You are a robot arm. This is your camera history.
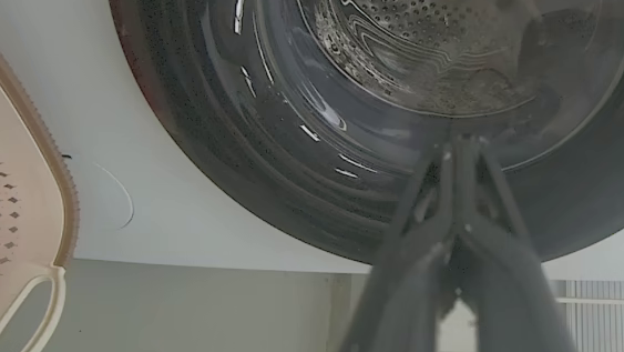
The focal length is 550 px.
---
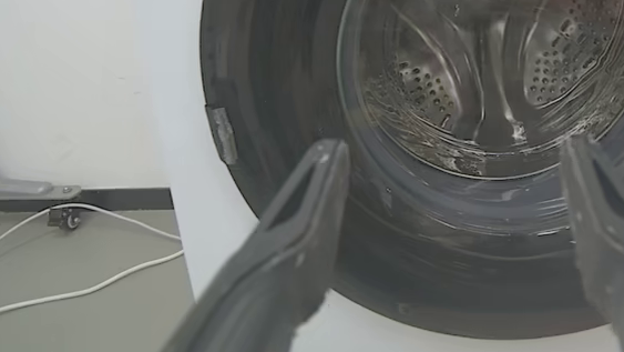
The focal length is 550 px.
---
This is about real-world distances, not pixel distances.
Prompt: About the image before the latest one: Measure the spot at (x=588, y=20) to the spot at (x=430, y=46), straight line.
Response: approx. 0.147m

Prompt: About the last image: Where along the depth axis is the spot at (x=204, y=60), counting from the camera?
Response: approx. 0.428m

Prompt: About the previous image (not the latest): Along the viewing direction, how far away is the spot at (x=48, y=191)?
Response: approx. 0.555m

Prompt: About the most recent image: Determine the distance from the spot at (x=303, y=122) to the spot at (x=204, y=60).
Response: approx. 0.086m

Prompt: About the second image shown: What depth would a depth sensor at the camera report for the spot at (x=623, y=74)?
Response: approx. 0.437m

